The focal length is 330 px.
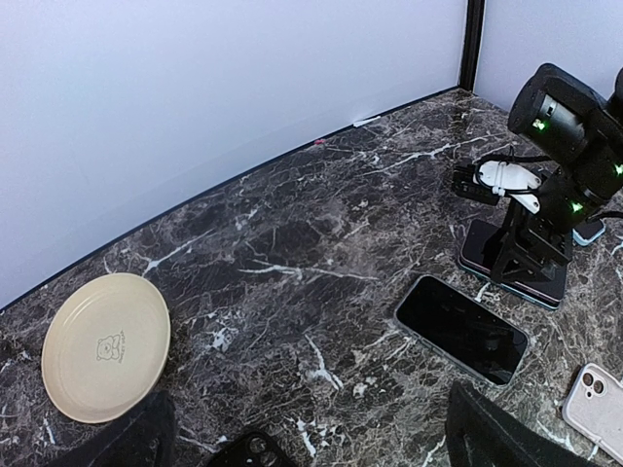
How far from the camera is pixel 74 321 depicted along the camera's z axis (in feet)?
1.212

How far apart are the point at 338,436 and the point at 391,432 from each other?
0.050 meters

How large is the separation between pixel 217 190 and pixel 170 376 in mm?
300

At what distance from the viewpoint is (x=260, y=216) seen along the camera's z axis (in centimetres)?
47.3

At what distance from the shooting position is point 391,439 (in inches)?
10.36

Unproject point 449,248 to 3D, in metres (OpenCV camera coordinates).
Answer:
(0.184, 0.017, 0.397)

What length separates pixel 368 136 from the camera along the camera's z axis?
575 millimetres

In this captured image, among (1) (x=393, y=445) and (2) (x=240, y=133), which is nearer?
(1) (x=393, y=445)

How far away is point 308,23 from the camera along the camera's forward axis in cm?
45.4

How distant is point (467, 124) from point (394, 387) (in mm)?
522

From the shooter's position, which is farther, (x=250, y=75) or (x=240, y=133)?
(x=240, y=133)

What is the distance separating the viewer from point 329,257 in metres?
0.412

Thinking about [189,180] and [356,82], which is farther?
[356,82]

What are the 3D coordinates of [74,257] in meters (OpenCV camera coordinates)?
(-0.385, 0.038, 0.470)

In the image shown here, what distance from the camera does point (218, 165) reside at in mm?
534

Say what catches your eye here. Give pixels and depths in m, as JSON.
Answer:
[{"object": "beige plate", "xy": [105, 344], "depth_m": 0.352}]

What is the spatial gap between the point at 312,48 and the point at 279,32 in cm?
6.8

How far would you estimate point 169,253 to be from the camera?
44.6 centimetres
